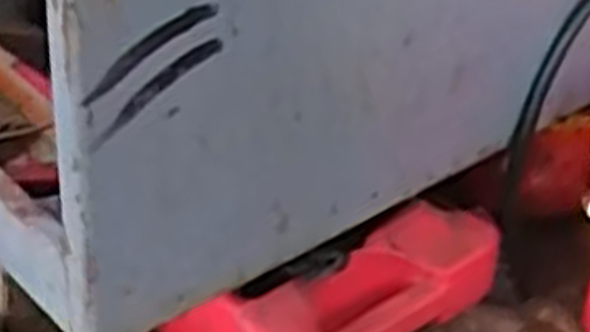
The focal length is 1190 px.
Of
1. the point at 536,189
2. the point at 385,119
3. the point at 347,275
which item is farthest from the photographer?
the point at 536,189

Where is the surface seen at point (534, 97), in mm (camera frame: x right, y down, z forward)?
(205, -58, 1018)

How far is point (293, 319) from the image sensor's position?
3.303ft

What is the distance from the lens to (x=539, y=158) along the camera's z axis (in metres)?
1.154

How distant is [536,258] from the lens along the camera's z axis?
117.7 cm

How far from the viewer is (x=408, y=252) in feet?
3.448

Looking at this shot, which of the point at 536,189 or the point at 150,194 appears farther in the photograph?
the point at 536,189

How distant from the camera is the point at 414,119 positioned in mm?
902

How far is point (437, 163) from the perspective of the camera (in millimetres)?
967

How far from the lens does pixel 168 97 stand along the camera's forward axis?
0.734 m

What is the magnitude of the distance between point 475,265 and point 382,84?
0.261m

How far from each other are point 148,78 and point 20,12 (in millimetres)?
418

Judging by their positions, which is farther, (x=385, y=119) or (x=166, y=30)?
(x=385, y=119)

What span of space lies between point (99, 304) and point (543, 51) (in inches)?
16.80

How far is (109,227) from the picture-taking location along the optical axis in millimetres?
757

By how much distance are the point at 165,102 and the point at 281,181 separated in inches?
5.61

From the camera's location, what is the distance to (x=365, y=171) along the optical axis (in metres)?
0.895

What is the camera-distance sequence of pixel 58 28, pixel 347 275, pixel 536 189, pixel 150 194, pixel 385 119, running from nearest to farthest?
1. pixel 58 28
2. pixel 150 194
3. pixel 385 119
4. pixel 347 275
5. pixel 536 189

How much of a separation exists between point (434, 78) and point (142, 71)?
0.272 meters

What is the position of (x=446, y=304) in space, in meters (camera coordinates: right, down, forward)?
(0.132, 0.121, 1.038)

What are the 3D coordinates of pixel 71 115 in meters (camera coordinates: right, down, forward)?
(-0.131, -0.029, 0.692)

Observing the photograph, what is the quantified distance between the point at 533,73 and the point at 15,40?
0.476 m
